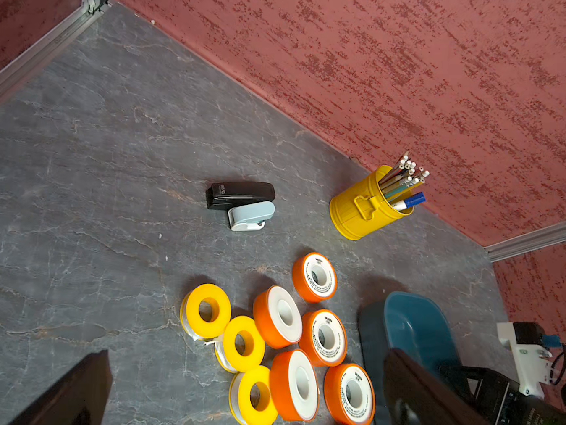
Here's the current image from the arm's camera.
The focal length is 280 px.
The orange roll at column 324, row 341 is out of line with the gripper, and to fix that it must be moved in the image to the left.
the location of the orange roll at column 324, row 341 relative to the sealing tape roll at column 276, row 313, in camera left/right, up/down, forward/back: 80 mm to the right, 65 mm down and 69 mm forward
